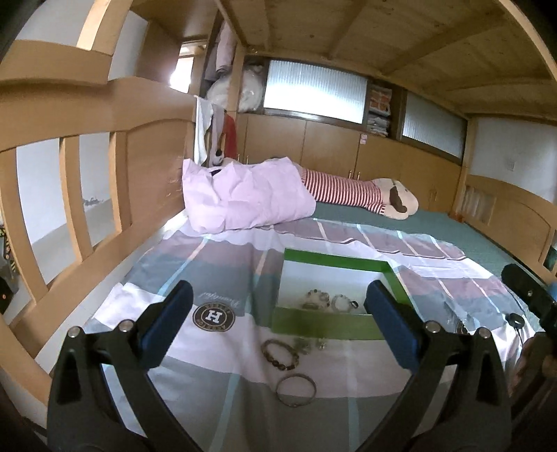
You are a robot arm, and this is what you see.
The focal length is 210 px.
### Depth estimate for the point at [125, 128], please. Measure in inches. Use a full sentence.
The point at [125, 128] sits 13.6 inches from the camera.

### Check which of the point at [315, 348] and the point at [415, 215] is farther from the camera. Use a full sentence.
Of the point at [315, 348] and the point at [415, 215], the camera is farther from the point at [415, 215].

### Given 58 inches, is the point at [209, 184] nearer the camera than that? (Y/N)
Y

